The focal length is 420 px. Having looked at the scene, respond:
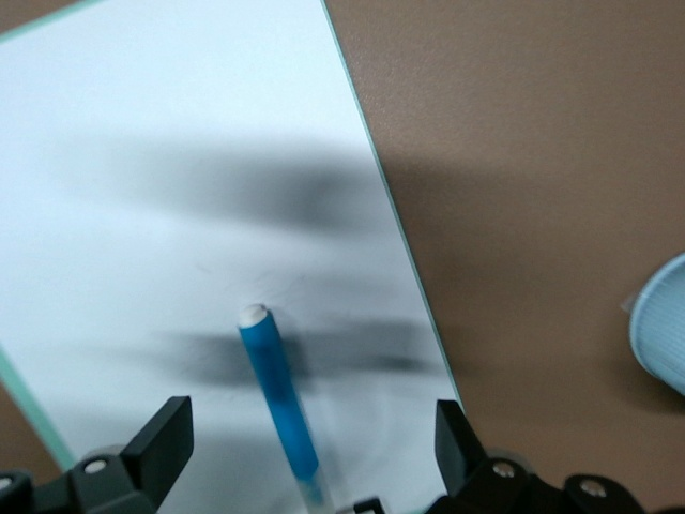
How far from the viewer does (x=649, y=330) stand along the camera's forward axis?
0.203 m

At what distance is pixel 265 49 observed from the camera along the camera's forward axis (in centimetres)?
17.9

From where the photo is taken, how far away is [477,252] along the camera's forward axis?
0.681 feet

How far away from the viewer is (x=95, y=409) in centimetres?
22.1

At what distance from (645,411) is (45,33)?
0.357 m

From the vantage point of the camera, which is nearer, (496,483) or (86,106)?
(496,483)

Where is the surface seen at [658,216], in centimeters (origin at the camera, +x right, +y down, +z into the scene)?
(15.7, -2.1, 20.6)

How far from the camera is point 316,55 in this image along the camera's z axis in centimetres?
18.0

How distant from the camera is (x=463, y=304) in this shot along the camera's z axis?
0.215 metres

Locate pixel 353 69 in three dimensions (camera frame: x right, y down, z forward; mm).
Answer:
(4, -85, 184)

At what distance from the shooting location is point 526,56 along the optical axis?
18.5cm

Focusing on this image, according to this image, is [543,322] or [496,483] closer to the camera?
[496,483]

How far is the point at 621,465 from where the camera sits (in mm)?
245

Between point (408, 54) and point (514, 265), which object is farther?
point (514, 265)

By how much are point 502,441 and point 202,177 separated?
21.8 centimetres

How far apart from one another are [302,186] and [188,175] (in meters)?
0.053

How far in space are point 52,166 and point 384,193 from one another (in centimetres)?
15.4
